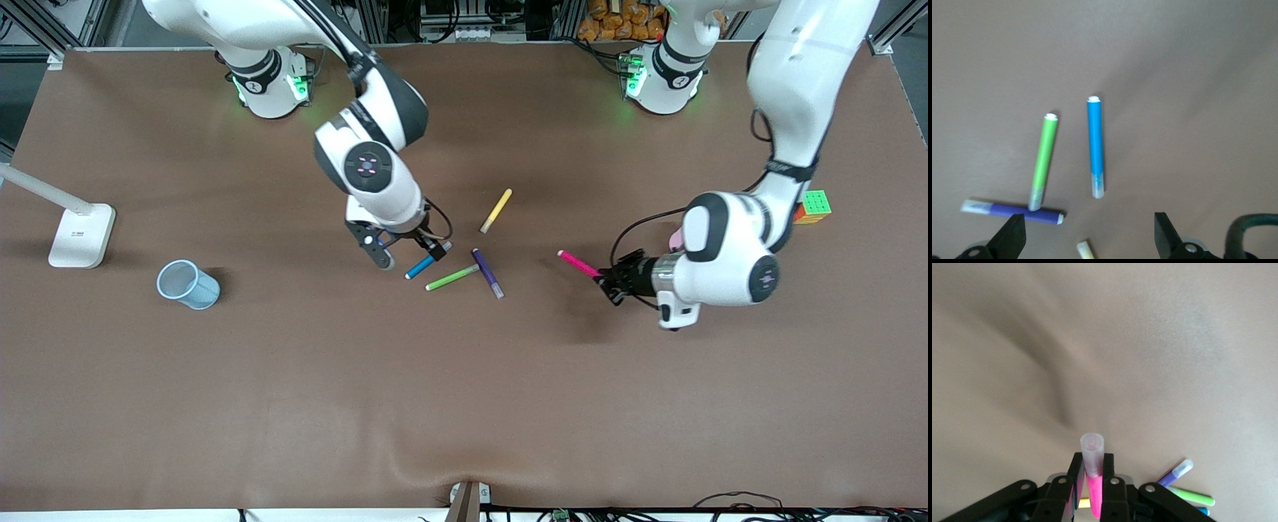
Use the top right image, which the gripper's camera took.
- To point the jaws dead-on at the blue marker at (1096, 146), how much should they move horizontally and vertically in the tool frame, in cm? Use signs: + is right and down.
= (0, -4)
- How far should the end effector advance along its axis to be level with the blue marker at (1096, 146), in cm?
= 11
